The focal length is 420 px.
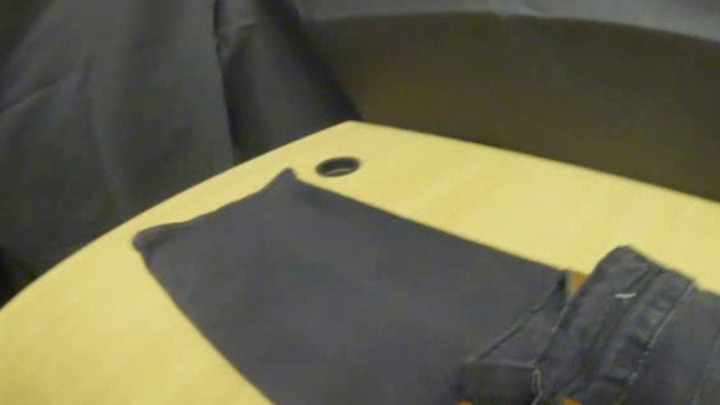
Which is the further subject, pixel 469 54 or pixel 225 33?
pixel 225 33

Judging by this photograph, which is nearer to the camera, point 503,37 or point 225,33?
point 503,37

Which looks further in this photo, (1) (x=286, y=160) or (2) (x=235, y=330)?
(1) (x=286, y=160)

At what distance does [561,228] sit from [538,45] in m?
0.19

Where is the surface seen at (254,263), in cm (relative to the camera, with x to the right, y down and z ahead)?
(-8.0, 4.8, 29.5)

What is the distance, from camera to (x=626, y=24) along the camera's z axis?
0.814 feet

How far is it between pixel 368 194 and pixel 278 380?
0.720ft

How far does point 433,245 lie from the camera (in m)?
0.28

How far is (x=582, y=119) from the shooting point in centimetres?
33.3

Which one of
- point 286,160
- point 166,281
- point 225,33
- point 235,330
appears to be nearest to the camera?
point 235,330

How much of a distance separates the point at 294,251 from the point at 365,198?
4.05 inches

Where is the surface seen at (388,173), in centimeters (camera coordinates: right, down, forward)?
(2.8, -3.4, 42.0)

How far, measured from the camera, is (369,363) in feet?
0.65

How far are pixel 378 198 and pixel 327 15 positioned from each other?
0.31 metres

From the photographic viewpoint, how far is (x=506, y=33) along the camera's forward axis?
1.099 feet

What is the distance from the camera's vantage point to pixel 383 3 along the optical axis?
423 millimetres

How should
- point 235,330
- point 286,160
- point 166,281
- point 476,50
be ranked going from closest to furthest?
point 235,330
point 166,281
point 476,50
point 286,160

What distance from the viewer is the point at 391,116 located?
537 millimetres

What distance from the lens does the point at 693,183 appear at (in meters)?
0.28

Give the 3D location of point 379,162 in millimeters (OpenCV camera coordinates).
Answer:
(20, -48, 446)

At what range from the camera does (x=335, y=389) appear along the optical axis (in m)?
0.19

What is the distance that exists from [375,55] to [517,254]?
33.7cm

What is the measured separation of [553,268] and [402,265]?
99 mm
